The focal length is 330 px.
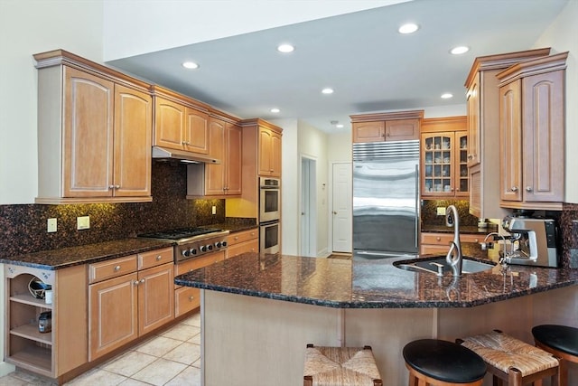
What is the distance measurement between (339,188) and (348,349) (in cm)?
574

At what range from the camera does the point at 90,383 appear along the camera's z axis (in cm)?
243

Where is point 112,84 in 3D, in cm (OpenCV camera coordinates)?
(-154, -94, 290)

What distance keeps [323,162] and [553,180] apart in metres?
4.98

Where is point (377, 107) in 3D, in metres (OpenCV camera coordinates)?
(1.25, -1.22, 4.73)

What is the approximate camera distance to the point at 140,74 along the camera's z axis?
3.49m

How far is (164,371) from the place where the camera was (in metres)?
2.62

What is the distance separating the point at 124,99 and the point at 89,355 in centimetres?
214

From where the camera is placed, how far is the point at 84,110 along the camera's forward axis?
2.67 meters

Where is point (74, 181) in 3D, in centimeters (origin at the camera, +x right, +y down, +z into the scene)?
(-168, -9, 260)

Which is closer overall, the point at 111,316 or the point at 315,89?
the point at 111,316

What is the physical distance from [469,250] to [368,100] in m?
2.34

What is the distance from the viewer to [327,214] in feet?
23.9

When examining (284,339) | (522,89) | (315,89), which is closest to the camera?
(284,339)

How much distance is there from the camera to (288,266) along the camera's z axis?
222 centimetres

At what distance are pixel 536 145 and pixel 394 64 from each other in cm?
146

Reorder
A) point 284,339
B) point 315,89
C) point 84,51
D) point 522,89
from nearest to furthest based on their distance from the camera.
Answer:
point 284,339 < point 522,89 < point 84,51 < point 315,89

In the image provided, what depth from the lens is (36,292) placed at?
2475mm

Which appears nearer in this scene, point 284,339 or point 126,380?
point 284,339

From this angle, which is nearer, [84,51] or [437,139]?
[84,51]

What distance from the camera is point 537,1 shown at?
2146mm

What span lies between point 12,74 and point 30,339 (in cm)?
201

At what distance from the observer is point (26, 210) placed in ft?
8.52
